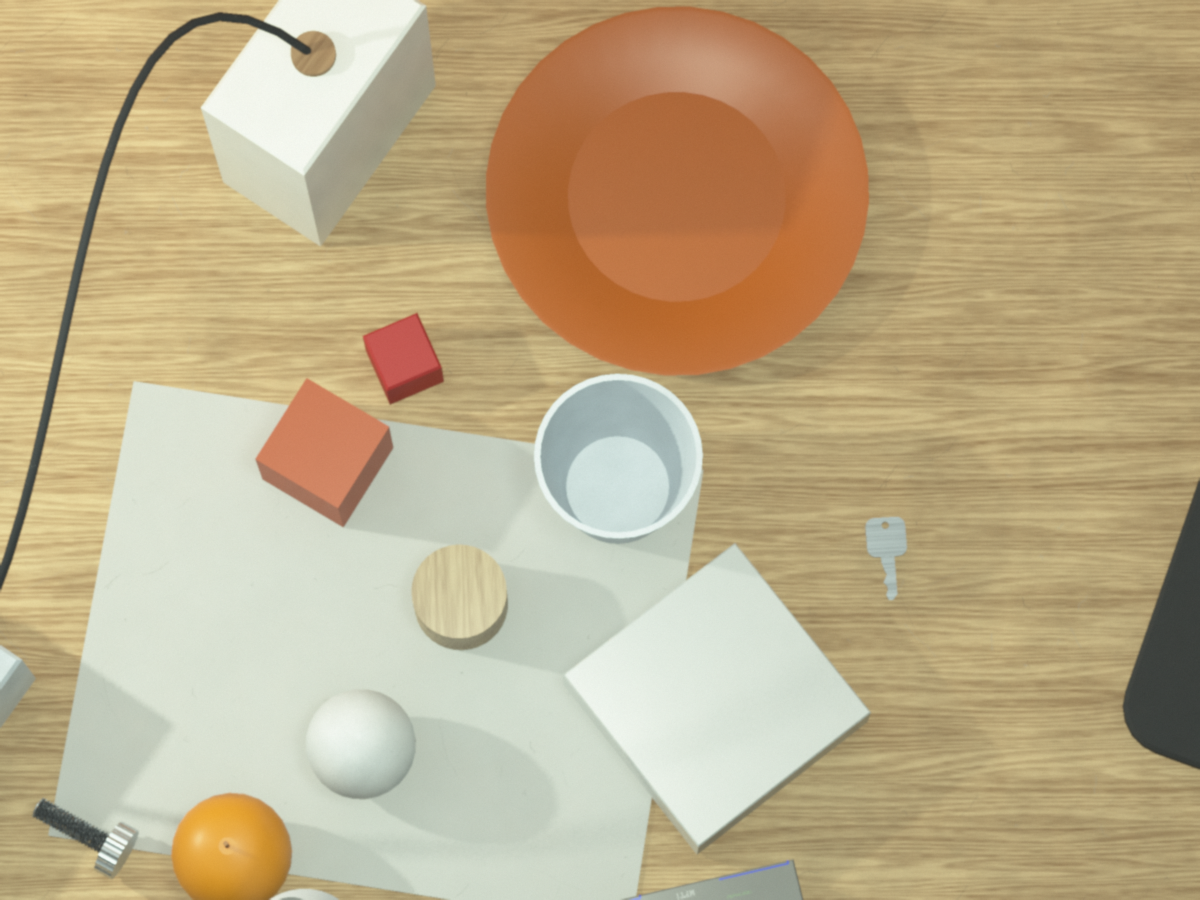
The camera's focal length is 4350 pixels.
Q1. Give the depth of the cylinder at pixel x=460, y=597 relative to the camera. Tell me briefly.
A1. Around 7.4 ft.

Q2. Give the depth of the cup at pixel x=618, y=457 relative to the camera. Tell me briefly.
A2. I'd estimate 7.6 ft.

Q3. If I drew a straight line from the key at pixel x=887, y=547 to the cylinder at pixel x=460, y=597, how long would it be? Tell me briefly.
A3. My estimate is 0.8 ft.

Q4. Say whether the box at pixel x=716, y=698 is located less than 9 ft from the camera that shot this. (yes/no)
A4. Yes

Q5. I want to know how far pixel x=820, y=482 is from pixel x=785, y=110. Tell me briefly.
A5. Straight line: 0.7 ft.

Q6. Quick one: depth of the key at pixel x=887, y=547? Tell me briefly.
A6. The camera is 7.5 ft from the key at pixel x=887, y=547.

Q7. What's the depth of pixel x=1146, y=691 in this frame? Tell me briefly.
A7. That's 7.4 ft.

